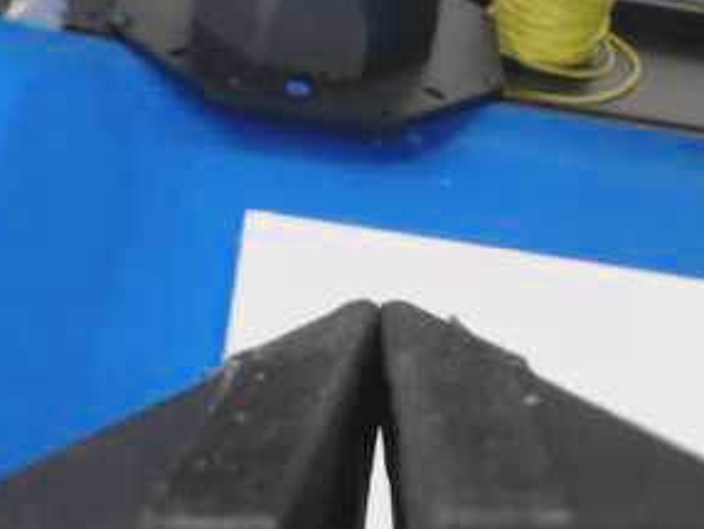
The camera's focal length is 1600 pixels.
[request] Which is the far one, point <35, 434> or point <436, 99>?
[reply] point <436, 99>
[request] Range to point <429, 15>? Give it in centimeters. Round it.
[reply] 80
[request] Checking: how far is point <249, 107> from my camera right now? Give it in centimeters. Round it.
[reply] 76
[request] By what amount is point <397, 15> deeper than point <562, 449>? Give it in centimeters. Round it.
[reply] 68
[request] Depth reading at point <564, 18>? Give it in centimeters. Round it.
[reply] 87
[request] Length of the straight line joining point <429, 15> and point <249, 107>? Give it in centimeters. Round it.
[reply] 11
